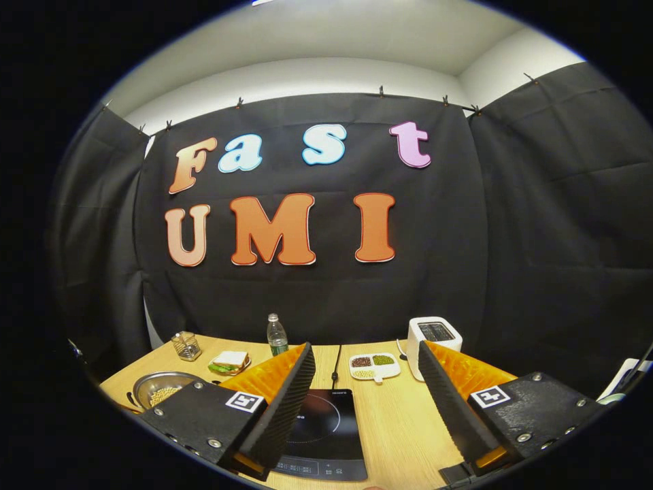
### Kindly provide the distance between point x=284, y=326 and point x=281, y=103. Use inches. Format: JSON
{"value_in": 49.3}

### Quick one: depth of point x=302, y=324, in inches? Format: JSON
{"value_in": 35.7}

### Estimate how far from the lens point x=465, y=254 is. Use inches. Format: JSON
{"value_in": 33.7}

